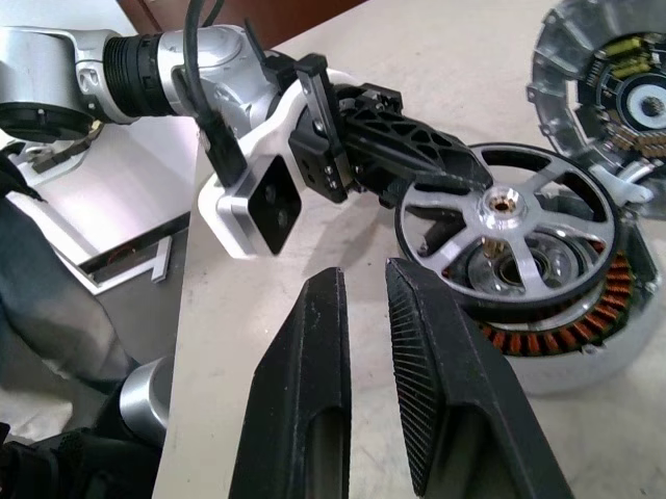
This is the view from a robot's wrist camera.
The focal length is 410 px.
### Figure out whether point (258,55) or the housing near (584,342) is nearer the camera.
The nearer to the camera, of the housing near (584,342) and point (258,55), is the housing near (584,342).

